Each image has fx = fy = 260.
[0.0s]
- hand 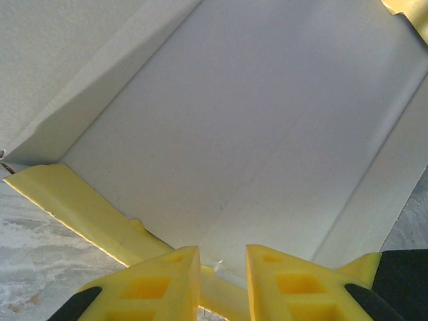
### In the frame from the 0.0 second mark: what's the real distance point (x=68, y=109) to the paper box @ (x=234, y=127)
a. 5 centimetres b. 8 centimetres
b

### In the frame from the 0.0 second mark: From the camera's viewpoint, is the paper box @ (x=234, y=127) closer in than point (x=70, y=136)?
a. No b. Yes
a

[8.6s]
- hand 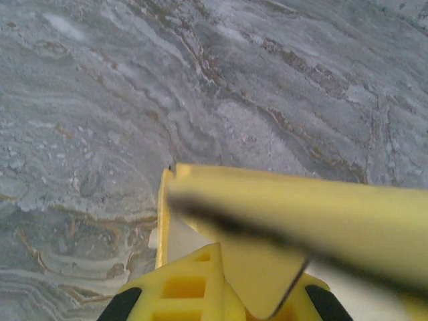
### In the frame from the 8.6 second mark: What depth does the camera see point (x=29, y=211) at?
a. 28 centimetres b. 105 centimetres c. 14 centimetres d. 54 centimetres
c

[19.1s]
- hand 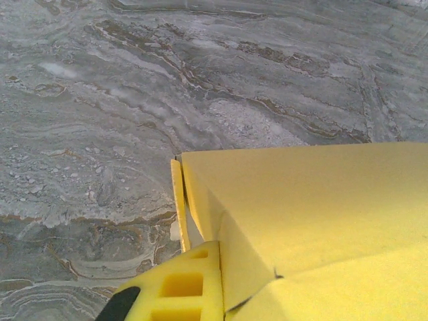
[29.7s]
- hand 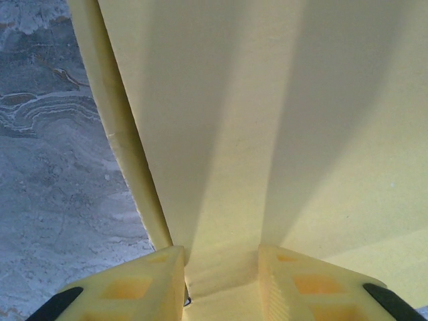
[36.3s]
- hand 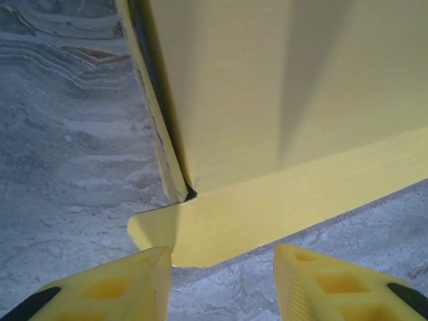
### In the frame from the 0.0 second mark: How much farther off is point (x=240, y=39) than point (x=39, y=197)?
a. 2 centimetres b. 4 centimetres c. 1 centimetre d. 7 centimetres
b

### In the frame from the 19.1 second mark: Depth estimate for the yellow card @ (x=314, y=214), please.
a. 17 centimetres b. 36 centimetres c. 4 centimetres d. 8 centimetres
d

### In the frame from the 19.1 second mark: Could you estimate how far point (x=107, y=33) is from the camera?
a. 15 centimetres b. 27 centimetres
b

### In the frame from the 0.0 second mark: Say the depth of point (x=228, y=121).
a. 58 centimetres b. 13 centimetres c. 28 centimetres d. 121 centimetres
b

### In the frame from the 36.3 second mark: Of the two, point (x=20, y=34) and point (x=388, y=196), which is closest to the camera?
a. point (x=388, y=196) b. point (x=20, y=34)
b

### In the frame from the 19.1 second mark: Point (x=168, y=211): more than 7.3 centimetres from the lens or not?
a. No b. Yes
b

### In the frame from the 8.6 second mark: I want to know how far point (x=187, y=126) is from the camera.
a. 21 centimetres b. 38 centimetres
a

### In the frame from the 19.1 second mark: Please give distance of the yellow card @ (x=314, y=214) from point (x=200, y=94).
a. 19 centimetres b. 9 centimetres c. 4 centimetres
a

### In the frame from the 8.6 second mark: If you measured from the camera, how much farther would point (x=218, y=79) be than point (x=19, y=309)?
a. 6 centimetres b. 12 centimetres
b

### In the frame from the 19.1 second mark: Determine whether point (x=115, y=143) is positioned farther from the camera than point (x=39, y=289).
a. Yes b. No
a

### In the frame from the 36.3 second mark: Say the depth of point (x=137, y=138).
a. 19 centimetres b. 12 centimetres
b

